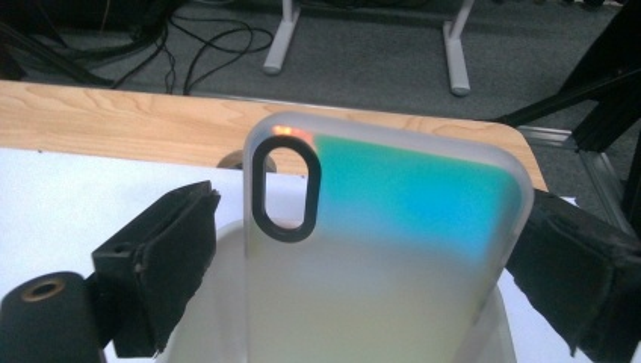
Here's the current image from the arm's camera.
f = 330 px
Please compare the point at [498, 167] and the point at [625, 220] and say which is nearer to the camera. The point at [498, 167].
For my depth test, please say which of the point at [248, 210] and the point at [222, 186] is the farther object. The point at [222, 186].
Can you tell how far the point at [226, 89] is from the camera? 127.2 cm.
